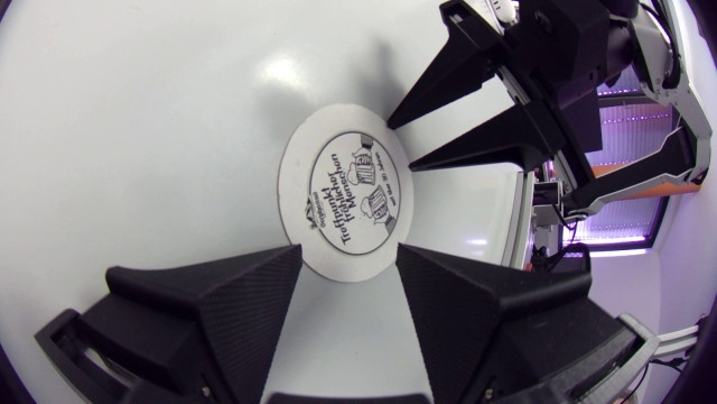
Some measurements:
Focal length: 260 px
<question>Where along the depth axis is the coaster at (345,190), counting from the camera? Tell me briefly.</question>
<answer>The coaster at (345,190) sits 13.7 centimetres from the camera.</answer>
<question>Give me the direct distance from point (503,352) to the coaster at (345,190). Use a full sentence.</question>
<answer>In the real scene, point (503,352) and the coaster at (345,190) are separated by 10.9 centimetres, point to point.</answer>
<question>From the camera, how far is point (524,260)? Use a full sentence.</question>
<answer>From the look of it, point (524,260) is 32.9 centimetres from the camera.</answer>
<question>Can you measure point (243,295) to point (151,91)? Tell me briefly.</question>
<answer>Going straight from point (243,295) to point (151,91) covers 8.5 centimetres.</answer>
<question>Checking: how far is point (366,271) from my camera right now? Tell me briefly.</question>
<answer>The depth at point (366,271) is 14.4 centimetres.</answer>
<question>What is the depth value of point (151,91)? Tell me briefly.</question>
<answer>Point (151,91) has a depth from the camera of 7.5 centimetres.</answer>
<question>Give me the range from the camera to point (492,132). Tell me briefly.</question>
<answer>The z-distance from the camera to point (492,132) is 11.6 centimetres.</answer>
